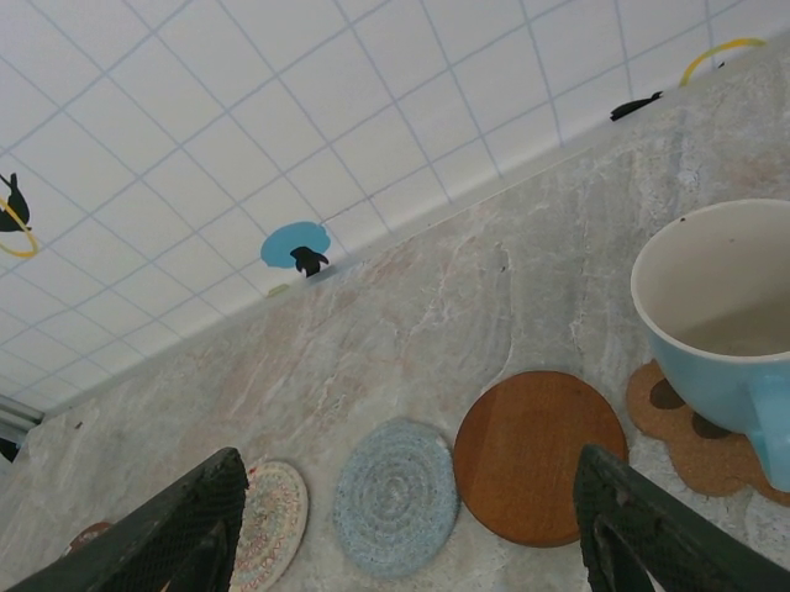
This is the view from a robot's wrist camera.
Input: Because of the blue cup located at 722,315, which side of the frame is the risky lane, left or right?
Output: right
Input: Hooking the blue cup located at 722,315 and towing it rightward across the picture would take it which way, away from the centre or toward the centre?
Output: away from the centre
